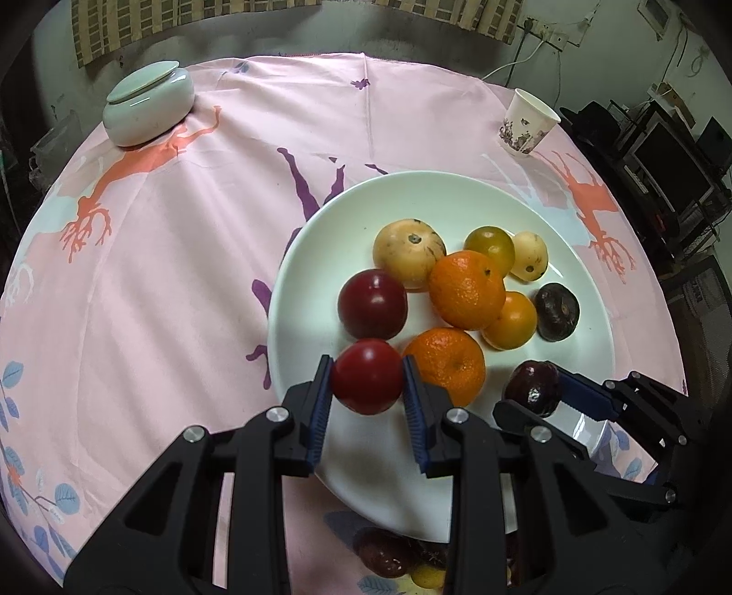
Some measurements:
Does the red plum at pixel <366, 382> measure wider than 1.2cm across?
yes

I need the actual distance from the red plum at pixel <366, 382> to the white plate at pixel <292, 283>, not the on-screen one. (in cm) Just the number.
7.2

Find which of the white plate at pixel <292, 283> and the red plum at pixel <366, 382> lies farther from the camera.
white plate

